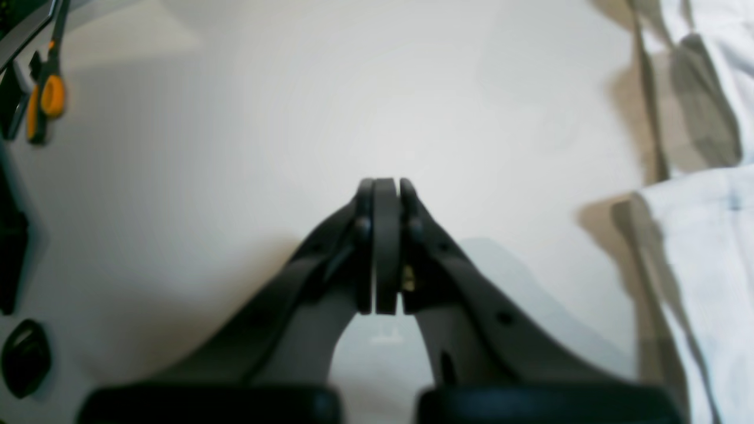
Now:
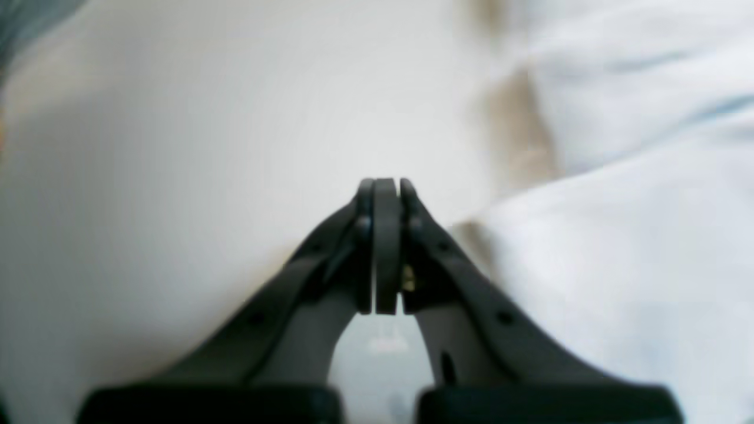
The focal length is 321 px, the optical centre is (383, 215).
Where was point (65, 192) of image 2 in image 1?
[164, 132]
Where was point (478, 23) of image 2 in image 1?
out of view
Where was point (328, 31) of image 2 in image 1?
out of view
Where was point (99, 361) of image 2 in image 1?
[187, 295]
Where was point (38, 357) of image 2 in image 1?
[126, 284]
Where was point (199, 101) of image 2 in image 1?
[311, 51]
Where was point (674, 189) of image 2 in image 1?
out of view
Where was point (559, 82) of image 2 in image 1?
[737, 58]
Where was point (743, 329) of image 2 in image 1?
out of view
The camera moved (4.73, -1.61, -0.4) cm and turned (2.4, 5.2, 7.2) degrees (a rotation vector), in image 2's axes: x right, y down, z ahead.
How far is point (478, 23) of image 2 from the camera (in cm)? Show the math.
In image 1: out of view, so can't triangulate
Depth ≈ 17.7 cm
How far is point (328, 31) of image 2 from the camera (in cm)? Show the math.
In image 1: out of view, so can't triangulate
Depth ≈ 20.3 cm
